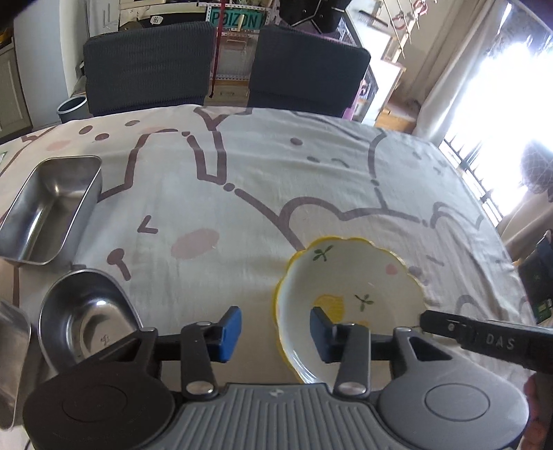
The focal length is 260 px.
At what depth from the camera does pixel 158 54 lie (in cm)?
50.3

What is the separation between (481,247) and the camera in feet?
1.16

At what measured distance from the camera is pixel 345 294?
239mm

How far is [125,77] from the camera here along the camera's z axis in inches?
20.28

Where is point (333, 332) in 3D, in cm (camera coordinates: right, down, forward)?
(2.3, 3.1, 9.7)

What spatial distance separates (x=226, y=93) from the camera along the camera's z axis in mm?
1639

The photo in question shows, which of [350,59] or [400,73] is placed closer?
[350,59]

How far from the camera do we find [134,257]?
221 mm

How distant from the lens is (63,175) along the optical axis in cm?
22.0

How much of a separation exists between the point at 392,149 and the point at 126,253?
0.47 metres

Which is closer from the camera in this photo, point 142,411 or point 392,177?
point 142,411

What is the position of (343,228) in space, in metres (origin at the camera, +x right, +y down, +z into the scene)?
(0.080, -0.028, 0.296)

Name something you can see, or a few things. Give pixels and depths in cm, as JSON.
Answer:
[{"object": "yellow-rimmed bowl", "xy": [349, 287], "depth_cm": 24.3}]

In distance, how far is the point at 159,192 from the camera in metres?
0.27

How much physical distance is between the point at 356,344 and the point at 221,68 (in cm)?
194.7

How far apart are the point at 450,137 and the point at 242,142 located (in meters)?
2.89

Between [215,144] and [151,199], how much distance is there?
124 millimetres

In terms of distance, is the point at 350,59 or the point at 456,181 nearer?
the point at 456,181
